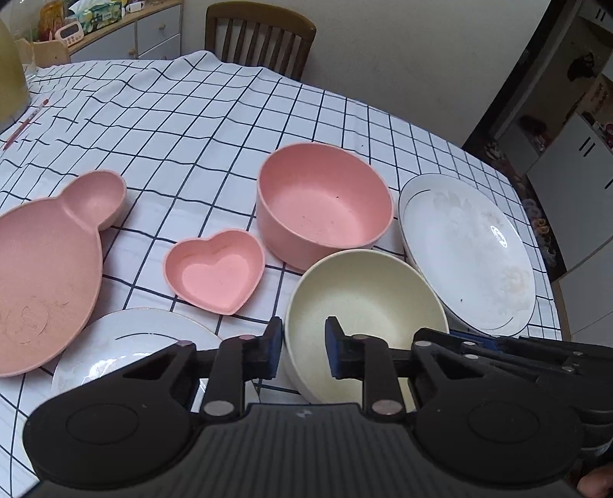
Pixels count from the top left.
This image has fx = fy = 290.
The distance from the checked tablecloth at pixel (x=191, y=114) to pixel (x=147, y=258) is 8.5 inches.
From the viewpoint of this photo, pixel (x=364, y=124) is 15.5 inches away.
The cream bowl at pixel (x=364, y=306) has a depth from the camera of 8.1 inches.
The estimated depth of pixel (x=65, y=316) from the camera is 6.4 inches.
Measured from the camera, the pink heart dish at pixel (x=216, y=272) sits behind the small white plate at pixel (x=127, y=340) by 2.0 inches.
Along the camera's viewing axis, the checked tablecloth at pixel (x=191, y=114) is 12.7 inches out.
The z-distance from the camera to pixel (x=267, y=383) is 7.3 inches.
